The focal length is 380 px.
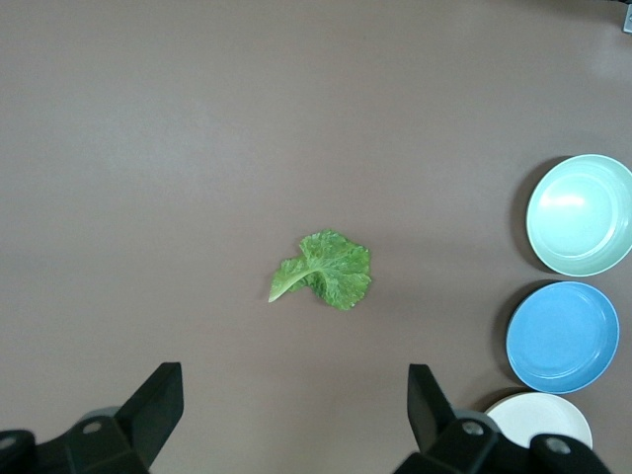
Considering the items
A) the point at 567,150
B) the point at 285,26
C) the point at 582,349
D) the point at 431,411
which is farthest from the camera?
the point at 582,349

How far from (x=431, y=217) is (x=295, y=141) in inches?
9.85

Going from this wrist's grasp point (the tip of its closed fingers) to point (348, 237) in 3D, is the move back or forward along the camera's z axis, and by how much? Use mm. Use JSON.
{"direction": "forward", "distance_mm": 456}

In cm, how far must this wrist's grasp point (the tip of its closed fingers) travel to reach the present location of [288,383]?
51.5

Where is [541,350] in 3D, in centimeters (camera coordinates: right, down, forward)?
(38.8, 19.0, 66.2)

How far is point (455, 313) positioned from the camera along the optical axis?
2.132 feet

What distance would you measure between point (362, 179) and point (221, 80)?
263mm

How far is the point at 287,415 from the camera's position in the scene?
65.2 cm

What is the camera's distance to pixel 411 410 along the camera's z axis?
0.146 meters

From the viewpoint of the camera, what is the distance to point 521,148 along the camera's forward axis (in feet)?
2.038

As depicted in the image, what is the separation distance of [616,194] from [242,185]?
615 millimetres

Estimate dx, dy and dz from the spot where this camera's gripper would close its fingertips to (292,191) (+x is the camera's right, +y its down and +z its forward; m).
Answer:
(-0.031, -0.141, 0.441)

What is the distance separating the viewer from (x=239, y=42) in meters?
0.571

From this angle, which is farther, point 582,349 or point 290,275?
point 582,349

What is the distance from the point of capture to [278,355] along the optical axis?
2.093 feet

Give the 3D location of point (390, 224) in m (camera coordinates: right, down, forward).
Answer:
(0.116, -0.027, 0.623)

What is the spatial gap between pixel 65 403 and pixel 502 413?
0.740m

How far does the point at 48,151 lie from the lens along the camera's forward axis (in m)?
0.572

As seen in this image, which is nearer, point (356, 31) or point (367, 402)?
point (356, 31)

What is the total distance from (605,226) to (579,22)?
0.333m

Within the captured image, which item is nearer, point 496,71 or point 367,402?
point 496,71

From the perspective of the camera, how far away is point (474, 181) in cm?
62.3

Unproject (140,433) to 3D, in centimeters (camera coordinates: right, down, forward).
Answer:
(-5.5, 5.9, 11.7)

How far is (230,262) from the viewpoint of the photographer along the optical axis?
61.2 centimetres

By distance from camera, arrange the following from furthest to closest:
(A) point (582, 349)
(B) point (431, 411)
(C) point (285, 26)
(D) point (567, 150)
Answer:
(A) point (582, 349), (D) point (567, 150), (C) point (285, 26), (B) point (431, 411)

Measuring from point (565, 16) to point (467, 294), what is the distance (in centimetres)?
46.9

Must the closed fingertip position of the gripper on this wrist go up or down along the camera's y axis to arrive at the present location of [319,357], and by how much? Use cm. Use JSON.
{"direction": "down", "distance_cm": 13.4}
